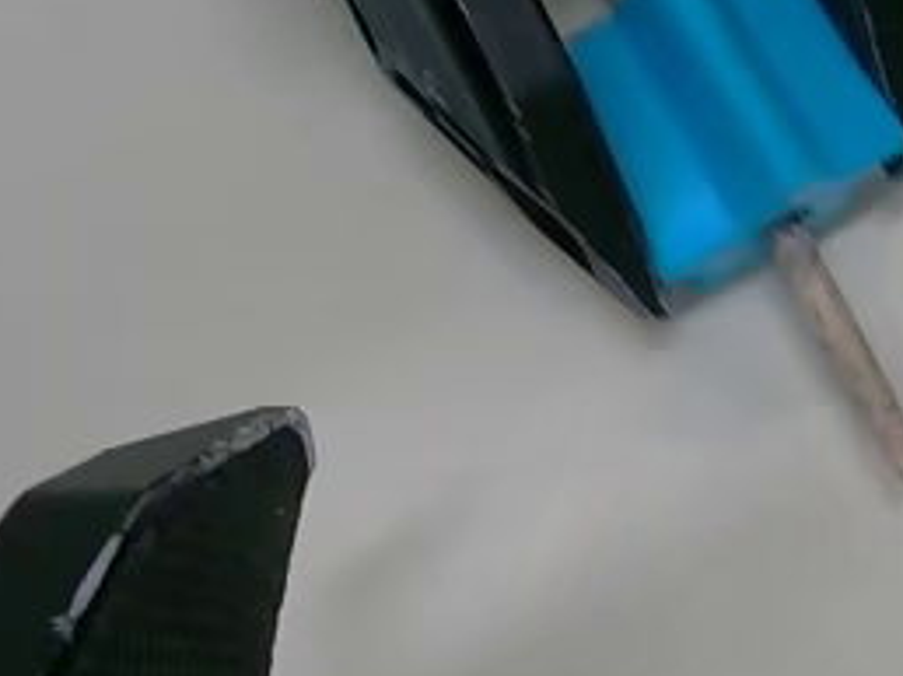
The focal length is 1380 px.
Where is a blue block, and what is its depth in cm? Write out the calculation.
Pixel: (743, 120)
Opposite edges: (616, 165), (838, 32)
Size in the image = √((838 − 616)² + (165 − 32)²) = 259 px
Physical size ≈ 2.9 cm
Distance from the camera = focal length × physical size / size in the image = 1380 × 2.9 / 259 = 15.5 cm
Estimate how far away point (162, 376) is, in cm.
15.8
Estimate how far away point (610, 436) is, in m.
0.16
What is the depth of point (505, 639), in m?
0.15
